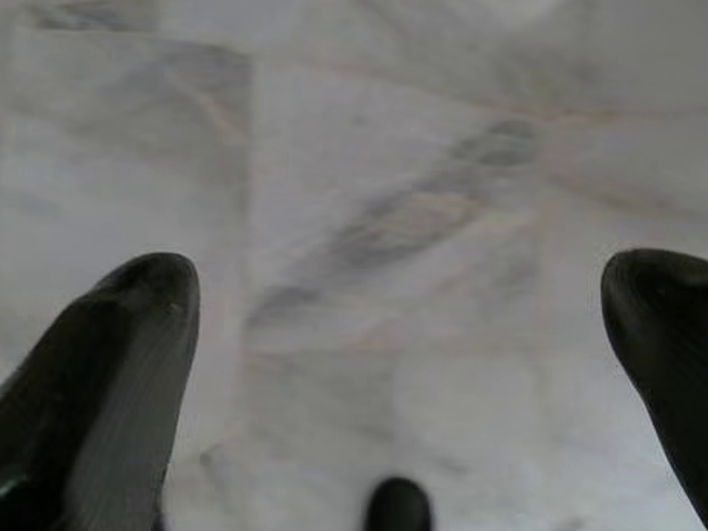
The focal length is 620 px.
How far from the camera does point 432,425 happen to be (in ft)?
2.271

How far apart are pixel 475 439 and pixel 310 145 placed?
38.7 centimetres

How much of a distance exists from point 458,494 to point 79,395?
0.678m

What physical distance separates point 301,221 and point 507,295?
0.817 ft

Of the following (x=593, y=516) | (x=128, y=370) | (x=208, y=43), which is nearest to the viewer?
(x=128, y=370)

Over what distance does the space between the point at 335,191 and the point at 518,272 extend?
22.9 cm

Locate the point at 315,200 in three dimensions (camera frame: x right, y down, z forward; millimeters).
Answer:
(-47, -78, 736)

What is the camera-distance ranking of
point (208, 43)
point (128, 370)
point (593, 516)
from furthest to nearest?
point (208, 43), point (593, 516), point (128, 370)

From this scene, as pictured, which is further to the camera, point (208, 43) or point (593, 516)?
point (208, 43)

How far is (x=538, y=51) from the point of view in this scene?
31.18 inches

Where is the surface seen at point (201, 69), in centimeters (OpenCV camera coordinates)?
(-20.1, -25.7, 79.7)

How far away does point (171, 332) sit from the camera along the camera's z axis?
0.083 m

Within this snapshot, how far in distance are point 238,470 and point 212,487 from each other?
34mm

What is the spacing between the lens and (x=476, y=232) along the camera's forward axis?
28.44 inches

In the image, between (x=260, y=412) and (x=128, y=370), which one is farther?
(x=260, y=412)

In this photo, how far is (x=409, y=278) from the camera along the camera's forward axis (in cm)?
71.3

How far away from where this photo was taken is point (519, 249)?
2.367 ft

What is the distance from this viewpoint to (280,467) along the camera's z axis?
2.264 ft

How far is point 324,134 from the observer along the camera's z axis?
75.6cm

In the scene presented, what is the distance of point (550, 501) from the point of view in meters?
0.682

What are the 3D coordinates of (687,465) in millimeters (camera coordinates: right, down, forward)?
(44, 26, 86)

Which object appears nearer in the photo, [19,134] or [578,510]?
[578,510]

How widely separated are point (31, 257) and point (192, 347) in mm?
803
